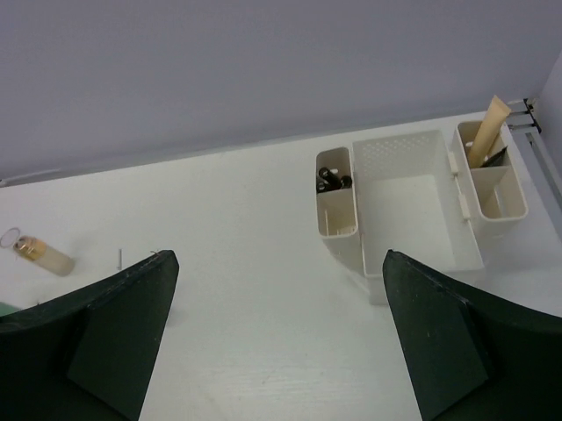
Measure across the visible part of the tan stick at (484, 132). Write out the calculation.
Real size: about 2.3 cm
Opposite edges: (477, 129), (497, 138)
Size in the image = sqrt((497 - 477)^2 + (138 - 129)^2) = 22 px
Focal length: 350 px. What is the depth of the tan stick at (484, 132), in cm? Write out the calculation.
Depth = focal length * real size / size in the image = 350 * 2.3 / 22 = 36.6 cm
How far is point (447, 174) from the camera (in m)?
0.438
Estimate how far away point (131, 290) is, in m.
0.106
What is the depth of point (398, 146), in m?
0.479
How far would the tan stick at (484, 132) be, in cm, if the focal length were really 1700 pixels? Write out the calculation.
Depth = focal length * real size / size in the image = 1700 * 2.3 / 22 = 177.7 cm
